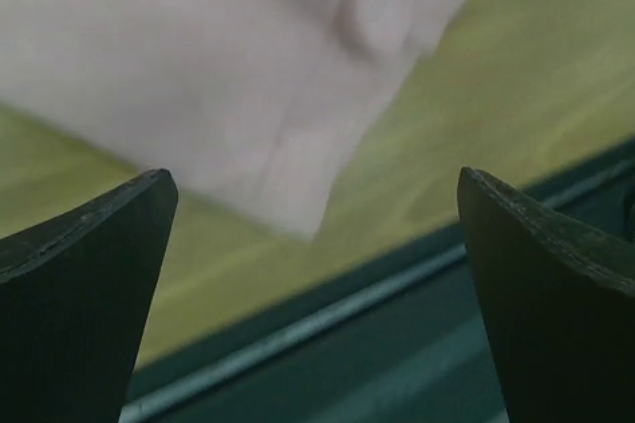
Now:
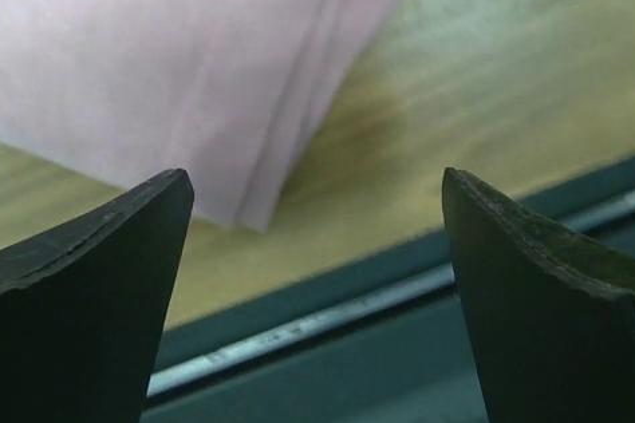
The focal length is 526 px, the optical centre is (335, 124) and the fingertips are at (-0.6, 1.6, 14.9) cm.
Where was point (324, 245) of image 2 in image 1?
[333, 255]
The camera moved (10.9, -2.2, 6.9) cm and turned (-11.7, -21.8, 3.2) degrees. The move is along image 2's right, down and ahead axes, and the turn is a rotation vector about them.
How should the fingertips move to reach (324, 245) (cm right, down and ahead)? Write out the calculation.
Match in image 1: (333, 255)
Lens distortion: small
Corrected for the turn = (333, 255) rotated by (11.7, 21.8, -3.2) degrees = (545, 143)
Disparity in x = 545 - 324 = 221 px
Pixels from centre = 545 - 335 = 210 px
Depth = (focal length * move right - pixels from centre * move ahead) / disparity = (526 * 10.9 - 210 * 6.9) / 221 = (5733.4 - 1449) / 221 = 4284.4 / 221 = 19.4 cm
Right of the camera = (x - centre x) * depth / focal length = (324 - 335) * 19.4 / 526 = -0.4 cm
Down from the camera = (y - centre y) * depth / focal length = (245 - 124) * 19.4 / 526 = 4.5 cm
From the fingertips = (right, down, depth) - fingertips = (-0.4, 4.5, 19.4) - (-0.6, 1.6, 14.9) = (0.2, 2.9, 4.5) cm
Between the fingers? no
